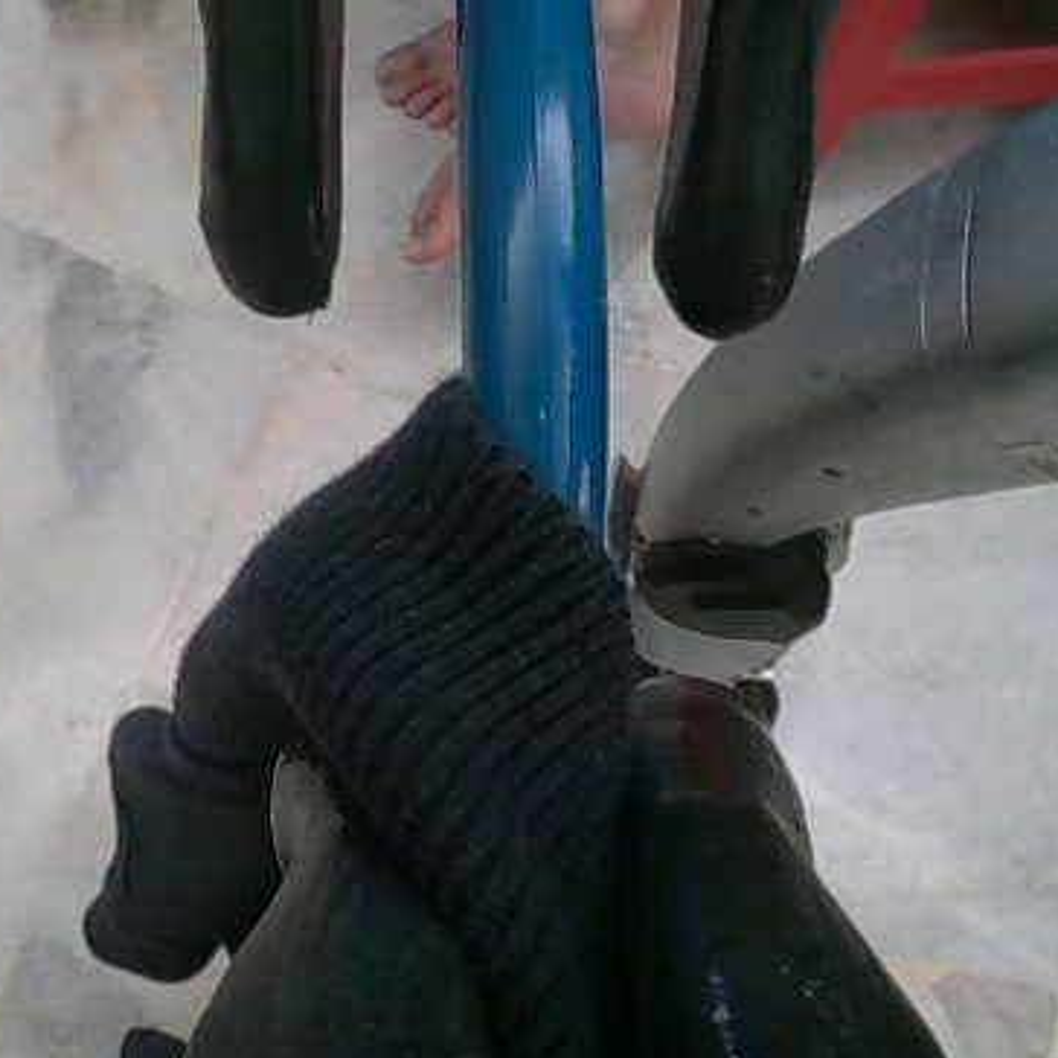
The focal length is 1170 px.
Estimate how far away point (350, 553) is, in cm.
7.5
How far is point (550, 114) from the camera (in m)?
0.109
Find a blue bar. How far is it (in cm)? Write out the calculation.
Location: (527, 50)
Opposite edges: (466, 267), (603, 263)
Size in the image = √((603 − 466)² + (267 − 263)²) = 137 px
Real size ≈ 1.3 cm
Distance = focal length × real size / size in the image = 1170 × 1.3 / 137 = 11.1 cm
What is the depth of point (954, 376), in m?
0.305
